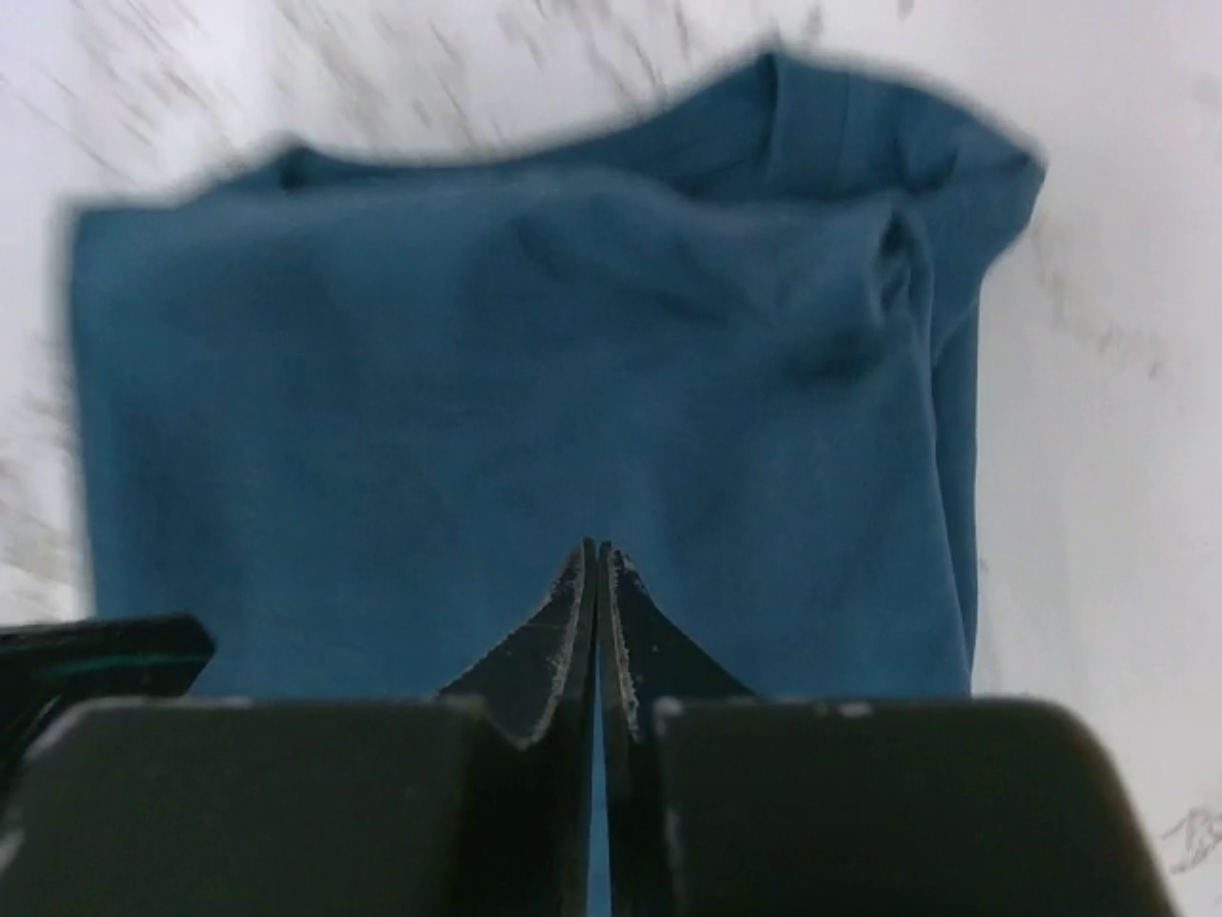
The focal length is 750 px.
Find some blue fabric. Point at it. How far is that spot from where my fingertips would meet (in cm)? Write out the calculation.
Where the fingertips would meet: at (597, 564), depth ≈ 14.9 cm
Blue fabric: at (676, 335), depth ≈ 19.2 cm
Forward = object depth − fingertip depth = 19.2 − 14.9 = 4.3 cm
Right of the fingertips ≈ 2.0 cm
Down from the fingertips ≈ -5.3 cm
Straight-line distance = √(forward² + right² + down²) = √(4.3² + 2.0² + (-5.3)²) = 7.1 cm
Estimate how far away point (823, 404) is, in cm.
18.7
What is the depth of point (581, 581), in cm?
12.3
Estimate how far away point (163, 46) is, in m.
0.25
